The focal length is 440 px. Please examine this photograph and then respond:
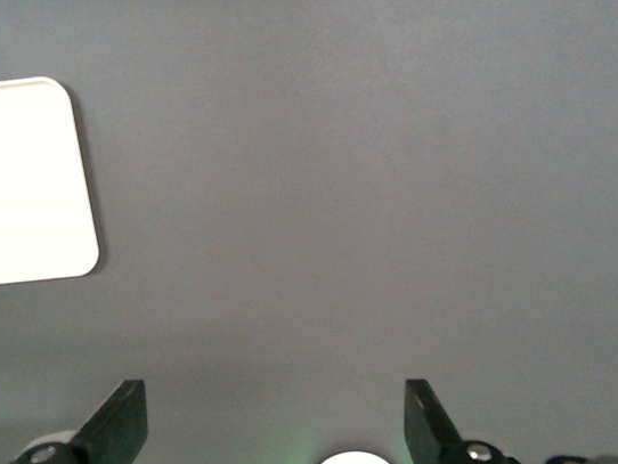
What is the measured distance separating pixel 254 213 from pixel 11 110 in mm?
344

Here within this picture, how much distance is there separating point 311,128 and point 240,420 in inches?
16.97

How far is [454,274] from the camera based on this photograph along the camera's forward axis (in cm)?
61.1

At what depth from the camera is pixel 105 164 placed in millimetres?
577

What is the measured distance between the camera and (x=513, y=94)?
57.4cm

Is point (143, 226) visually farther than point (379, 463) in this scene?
No

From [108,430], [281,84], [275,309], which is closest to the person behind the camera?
[108,430]

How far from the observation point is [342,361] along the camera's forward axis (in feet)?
2.062

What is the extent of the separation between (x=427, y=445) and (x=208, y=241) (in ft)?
1.698

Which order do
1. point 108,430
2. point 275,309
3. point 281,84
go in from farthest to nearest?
1. point 275,309
2. point 281,84
3. point 108,430

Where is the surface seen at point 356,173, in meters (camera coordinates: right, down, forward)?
(0.062, -0.077, 0.586)

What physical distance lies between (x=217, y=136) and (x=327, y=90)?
155mm

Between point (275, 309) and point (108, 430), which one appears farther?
point (275, 309)

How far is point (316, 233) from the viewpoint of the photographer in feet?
1.961

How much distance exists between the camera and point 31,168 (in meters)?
0.574

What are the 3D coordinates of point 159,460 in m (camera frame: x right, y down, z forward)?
(-0.226, 0.344, 0.648)

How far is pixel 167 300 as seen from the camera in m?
0.608

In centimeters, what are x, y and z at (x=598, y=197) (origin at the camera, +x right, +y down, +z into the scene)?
(39.0, -4.6, 59.8)

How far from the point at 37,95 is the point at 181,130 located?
192 mm

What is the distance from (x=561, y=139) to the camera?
0.585 metres

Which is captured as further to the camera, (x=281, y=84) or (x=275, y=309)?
(x=275, y=309)

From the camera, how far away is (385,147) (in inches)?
22.91

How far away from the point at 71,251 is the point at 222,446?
14.11 inches
